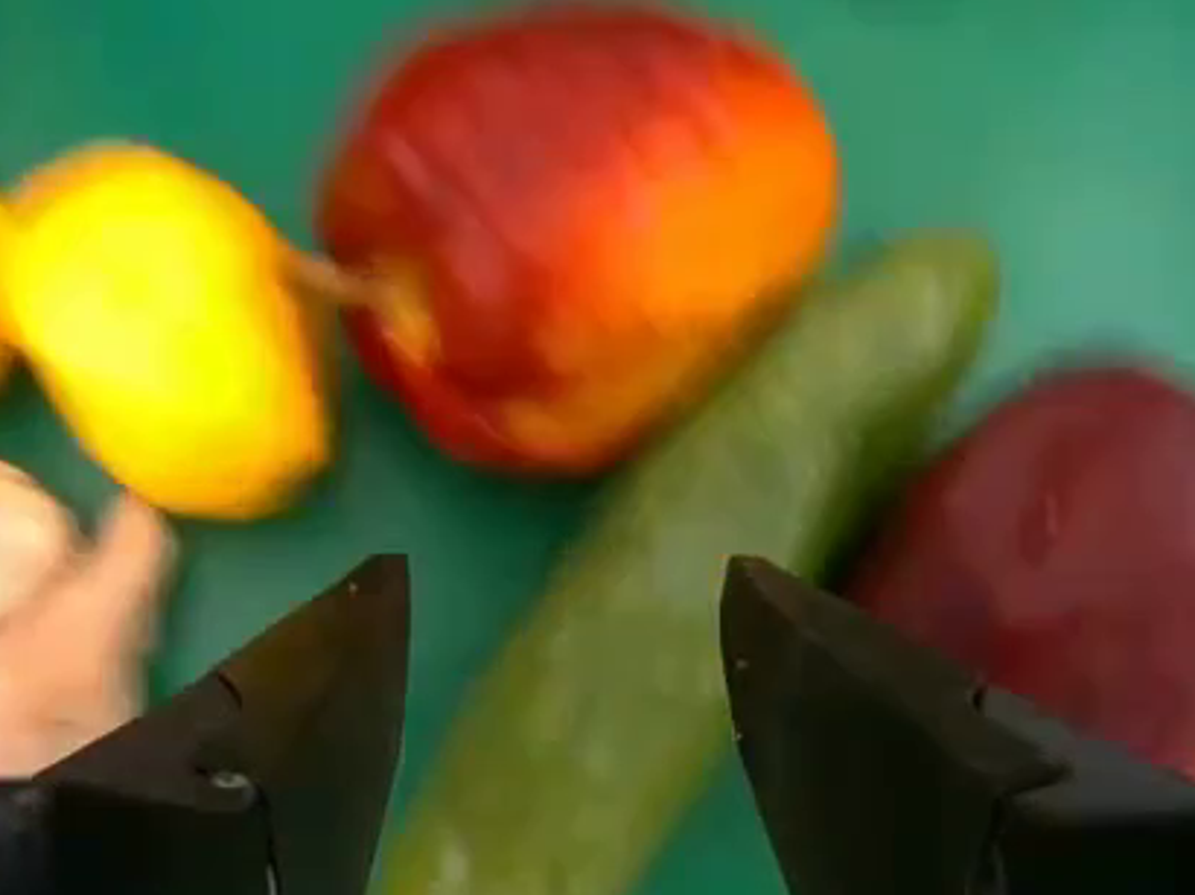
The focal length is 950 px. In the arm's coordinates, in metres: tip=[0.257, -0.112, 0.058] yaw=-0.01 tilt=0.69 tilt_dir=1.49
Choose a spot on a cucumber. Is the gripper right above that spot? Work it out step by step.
Cucumber: pixel (587, 736)
Spot straight below the gripper: (540, 638)
Offset right in the image ≈ 0.006 m
Offset up in the image ≈ -0.014 m
Image right, in the arm's axes = (cos(yaw), sin(yaw)) = (cos(-0.01), sin(-0.01)) = (1.000, -0.010)
Image up, in the arm's axes = (-sin(yaw), cos(yaw)) = (0.010, 1.000)
Move = offset right * image right + offset up * image up = 0.006 * (1.000, -0.010) + (-0.014) * (0.010, 1.000) = (0.006, -0.014) m
Goal = tip + move = (0.257, -0.112) + (0.006, -0.014) = (0.263, -0.126) m
Length of the move = sqrt(0.006^2 + (-0.014)^2) = 0.015 m
Lined up (within 0.02 m)? 0.015 < 0.02, so yes
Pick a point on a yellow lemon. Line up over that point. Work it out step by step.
Yellow lemon: pixel (147, 304)
Spot straight below the gripper: (540, 638)
Offset right in the image ≈ -0.060 m
Offset up in the image ≈ 0.049 m
Image right, in the arm's axes = (cos(yaw), sin(yaw)) = (cos(-0.01), sin(-0.01)) = (1.000, -0.010)
Image up, in the arm's axes = (-sin(yaw), cos(yaw)) = (0.010, 1.000)
Move = offset right * image right + offset up * image up = -0.060 * (1.000, -0.010) + 0.049 * (0.010, 1.000) = (-0.060, 0.050) m
Goal = tip + move = (0.257, -0.112) + (-0.060, 0.050) = (0.197, -0.062) m
Length of the move = sqrt((-0.060)^2 + 0.050^2) = 0.078 m
Lined up before the move (within 0.02 m)? 0.078 >= 0.02, so no
